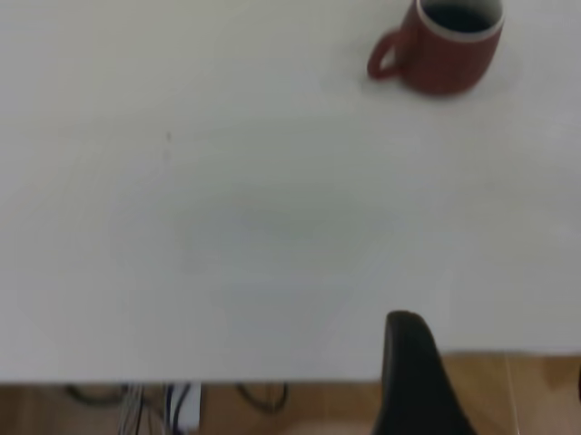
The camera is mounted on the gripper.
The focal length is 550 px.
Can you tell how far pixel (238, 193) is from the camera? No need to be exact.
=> 51 cm
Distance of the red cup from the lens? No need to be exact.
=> 48 cm
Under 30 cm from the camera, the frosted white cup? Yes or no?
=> not found
